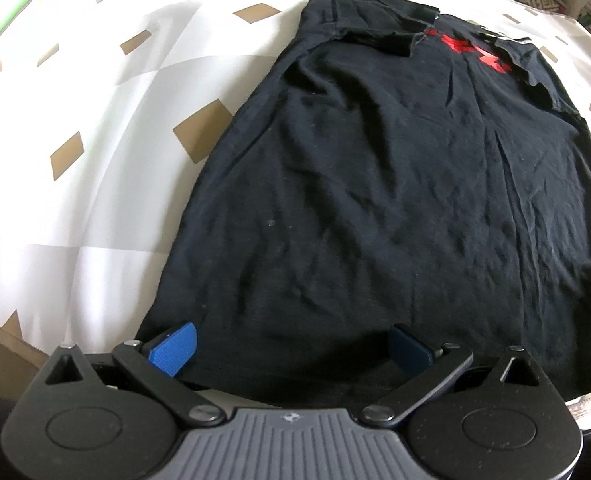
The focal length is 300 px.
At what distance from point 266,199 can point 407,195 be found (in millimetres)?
88

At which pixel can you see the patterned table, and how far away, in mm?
(69, 98), 248 mm

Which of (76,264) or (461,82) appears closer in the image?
(76,264)

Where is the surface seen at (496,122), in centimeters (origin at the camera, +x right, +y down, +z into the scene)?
(17.7, -10.6, 20.4)

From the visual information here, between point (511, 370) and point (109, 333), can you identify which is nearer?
point (511, 370)

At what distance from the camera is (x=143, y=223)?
6.94 inches

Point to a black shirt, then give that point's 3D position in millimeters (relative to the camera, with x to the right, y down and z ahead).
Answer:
(369, 186), at (46, -33, 179)

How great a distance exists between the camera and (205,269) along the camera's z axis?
16.1 cm

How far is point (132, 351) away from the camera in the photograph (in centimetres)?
8.5

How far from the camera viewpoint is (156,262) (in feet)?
0.545

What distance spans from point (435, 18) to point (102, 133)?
14.85 inches

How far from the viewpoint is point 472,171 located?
185mm

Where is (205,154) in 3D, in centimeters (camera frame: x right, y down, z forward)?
(-6.1, -5.9, 19.0)

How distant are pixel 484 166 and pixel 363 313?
0.484 feet

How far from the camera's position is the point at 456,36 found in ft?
0.796

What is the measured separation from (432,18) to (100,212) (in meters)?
0.388

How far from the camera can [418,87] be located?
21.2 centimetres

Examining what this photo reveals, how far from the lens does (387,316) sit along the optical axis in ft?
0.501
